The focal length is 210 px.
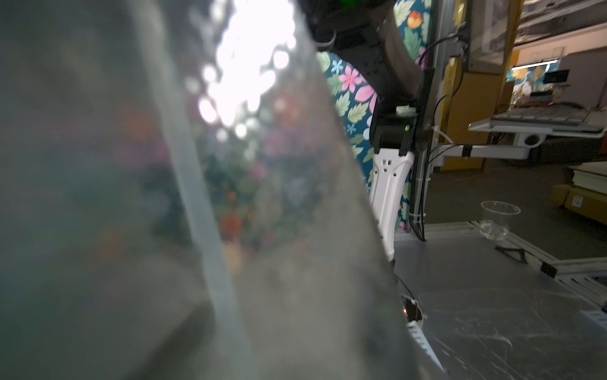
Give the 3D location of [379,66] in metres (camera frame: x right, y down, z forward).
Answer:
(0.099, -0.134, 0.243)

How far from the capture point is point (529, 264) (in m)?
0.606

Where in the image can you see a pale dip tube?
[203, 214]

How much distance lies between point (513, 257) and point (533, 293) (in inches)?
5.71

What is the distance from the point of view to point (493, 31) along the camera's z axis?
20.64 inches

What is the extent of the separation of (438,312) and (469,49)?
549mm

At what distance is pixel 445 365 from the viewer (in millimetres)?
387

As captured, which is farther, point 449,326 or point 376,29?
point 449,326

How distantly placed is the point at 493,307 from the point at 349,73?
0.665 metres

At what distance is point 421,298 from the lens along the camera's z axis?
0.525 meters

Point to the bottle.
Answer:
[131, 230]

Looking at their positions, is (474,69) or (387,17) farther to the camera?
(474,69)

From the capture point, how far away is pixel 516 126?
45.7 cm

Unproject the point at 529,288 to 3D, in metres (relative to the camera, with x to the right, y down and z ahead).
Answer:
(0.596, 0.228, 0.533)

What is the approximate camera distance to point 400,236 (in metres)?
0.774

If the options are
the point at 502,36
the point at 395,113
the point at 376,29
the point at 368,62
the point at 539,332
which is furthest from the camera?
the point at 502,36

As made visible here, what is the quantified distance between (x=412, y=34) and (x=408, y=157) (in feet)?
1.452

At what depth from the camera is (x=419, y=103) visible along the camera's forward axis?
1.128ft

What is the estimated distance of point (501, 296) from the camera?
514 mm
